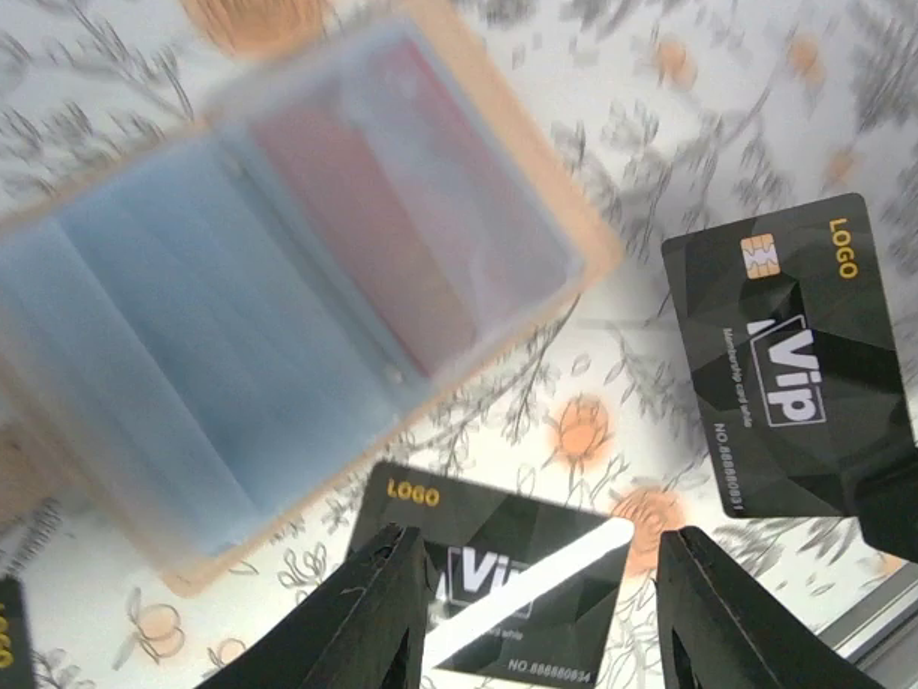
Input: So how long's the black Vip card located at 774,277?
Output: 8.3cm.
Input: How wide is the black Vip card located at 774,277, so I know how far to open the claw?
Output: 5.3cm.
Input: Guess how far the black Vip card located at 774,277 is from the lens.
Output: 17.4cm.
